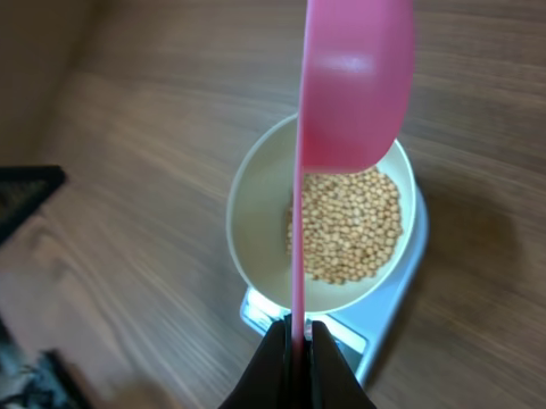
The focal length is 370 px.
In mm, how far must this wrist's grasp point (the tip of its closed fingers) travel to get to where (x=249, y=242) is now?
251

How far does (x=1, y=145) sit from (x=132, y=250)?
1.616ft

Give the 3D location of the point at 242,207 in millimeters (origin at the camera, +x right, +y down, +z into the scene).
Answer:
(-27, 3, 348)

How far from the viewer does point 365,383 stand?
336 millimetres

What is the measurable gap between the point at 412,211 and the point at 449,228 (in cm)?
10.6

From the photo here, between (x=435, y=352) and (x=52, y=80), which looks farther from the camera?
(x=52, y=80)

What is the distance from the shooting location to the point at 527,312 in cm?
27.7

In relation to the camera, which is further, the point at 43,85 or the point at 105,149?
the point at 43,85

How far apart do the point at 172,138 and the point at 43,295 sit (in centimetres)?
38.4

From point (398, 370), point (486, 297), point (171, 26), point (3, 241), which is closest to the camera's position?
point (3, 241)

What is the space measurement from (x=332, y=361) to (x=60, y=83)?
96.2cm

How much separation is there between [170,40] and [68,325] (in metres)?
0.506

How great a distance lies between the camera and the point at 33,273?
725mm

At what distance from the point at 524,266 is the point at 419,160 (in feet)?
0.432

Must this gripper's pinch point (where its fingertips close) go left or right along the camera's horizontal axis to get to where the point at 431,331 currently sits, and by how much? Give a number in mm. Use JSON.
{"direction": "right", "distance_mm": 133}

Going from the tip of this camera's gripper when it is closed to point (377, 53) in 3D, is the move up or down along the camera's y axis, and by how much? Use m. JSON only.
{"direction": "up", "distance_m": 0.079}

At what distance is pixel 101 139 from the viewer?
69.5 cm

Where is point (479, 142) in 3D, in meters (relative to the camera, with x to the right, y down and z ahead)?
(0.190, -0.057, 0.325)

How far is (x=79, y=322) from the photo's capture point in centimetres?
60.9

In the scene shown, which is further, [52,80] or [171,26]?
[52,80]

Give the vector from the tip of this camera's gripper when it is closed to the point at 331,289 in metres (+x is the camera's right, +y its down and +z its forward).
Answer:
(0.045, 0.040, 0.229)

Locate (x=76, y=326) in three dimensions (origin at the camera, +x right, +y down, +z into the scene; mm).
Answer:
(-312, 196, 610)

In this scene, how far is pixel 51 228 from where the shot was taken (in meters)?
0.724

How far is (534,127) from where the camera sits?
11.90 inches

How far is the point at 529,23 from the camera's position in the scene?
1.059ft

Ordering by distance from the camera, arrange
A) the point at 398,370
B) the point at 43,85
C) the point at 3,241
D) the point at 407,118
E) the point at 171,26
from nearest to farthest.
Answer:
the point at 3,241 → the point at 398,370 → the point at 407,118 → the point at 171,26 → the point at 43,85

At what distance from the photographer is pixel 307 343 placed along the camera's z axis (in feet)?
0.265
